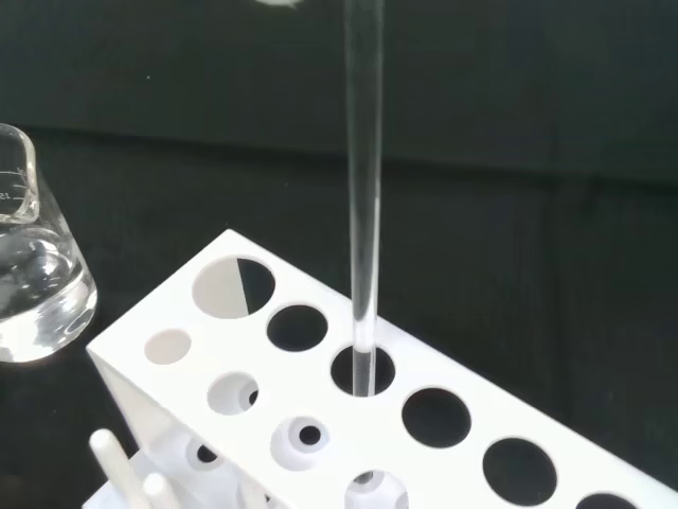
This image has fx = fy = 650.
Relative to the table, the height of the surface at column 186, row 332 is 8.8 centimetres.
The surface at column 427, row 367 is 8.9 centimetres above the table.
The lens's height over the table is 27.5 centimetres.
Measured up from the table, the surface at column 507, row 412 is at 8.9 centimetres.
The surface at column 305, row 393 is 8.8 centimetres above the table.
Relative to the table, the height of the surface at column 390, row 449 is 8.9 centimetres.
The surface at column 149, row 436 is 1.9 centimetres above the table.
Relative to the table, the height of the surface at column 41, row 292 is 3.8 centimetres.
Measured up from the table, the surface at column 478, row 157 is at 0.0 centimetres.
